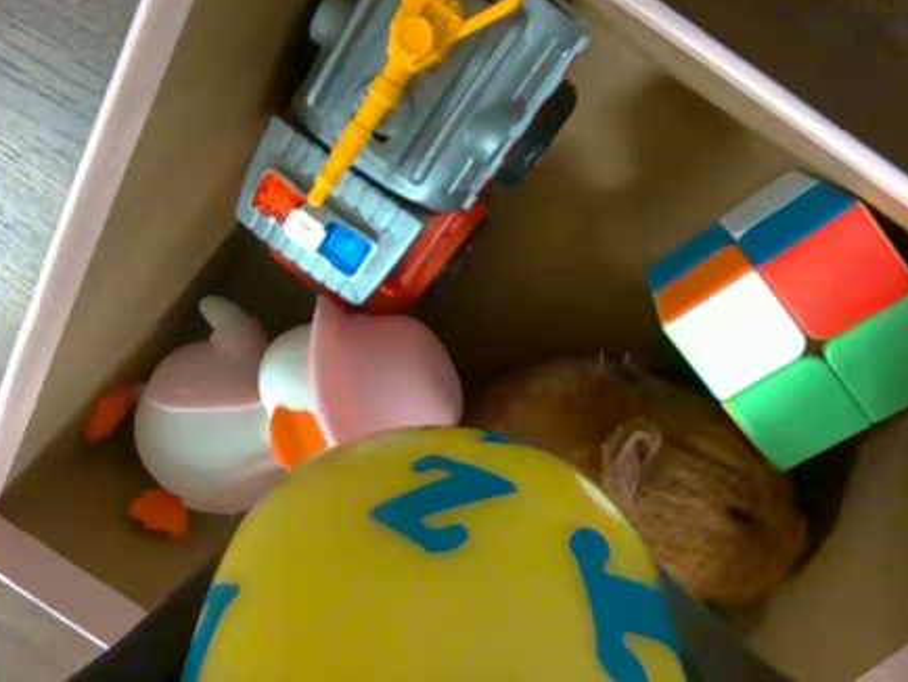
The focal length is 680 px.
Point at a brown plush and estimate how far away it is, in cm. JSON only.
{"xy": [691, 484], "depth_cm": 16.4}
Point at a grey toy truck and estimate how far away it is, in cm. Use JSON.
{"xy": [409, 107], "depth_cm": 13.6}
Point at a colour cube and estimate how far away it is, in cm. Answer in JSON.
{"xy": [810, 316], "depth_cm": 15.4}
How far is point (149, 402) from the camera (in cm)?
20.3
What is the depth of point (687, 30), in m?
0.103
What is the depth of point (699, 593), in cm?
16.5
